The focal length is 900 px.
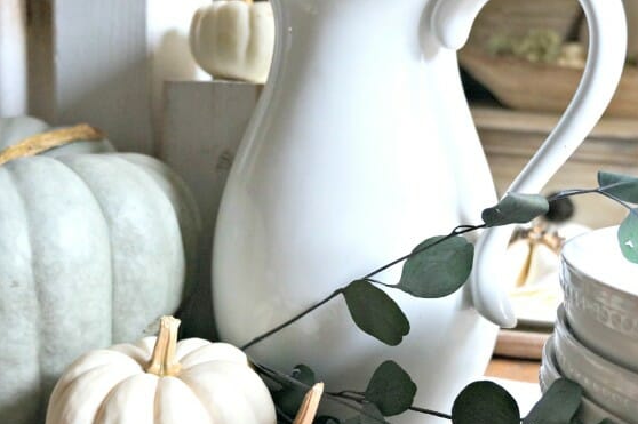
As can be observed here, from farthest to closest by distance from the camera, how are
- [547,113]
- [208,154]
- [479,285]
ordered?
1. [547,113]
2. [208,154]
3. [479,285]

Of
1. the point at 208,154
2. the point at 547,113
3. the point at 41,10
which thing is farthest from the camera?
the point at 547,113

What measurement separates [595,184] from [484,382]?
5.46 ft

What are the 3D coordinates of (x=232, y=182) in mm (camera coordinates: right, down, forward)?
(-60, -20, 641)

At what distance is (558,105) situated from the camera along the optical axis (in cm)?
217

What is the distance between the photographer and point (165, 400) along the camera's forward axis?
0.51m

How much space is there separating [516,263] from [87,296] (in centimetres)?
55

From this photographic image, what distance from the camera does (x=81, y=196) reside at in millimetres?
647

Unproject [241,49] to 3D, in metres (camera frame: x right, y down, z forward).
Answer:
(-0.07, -0.14, 0.82)

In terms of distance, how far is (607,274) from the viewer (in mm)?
497

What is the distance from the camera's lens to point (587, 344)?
0.43m

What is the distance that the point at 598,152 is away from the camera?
79.3 inches

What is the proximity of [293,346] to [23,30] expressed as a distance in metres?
0.54

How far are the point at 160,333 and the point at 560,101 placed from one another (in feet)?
5.82

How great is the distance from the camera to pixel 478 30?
2.46 meters

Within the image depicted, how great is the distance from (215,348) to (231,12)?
339mm

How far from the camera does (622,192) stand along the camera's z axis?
0.48 meters

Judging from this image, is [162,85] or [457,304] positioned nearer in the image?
[457,304]

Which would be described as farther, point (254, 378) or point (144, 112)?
point (144, 112)

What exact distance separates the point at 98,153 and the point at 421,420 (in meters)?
0.35

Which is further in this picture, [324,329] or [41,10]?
[41,10]

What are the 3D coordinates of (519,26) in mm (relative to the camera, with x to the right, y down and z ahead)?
(530, -487, 2386)

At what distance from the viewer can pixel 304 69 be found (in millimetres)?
592
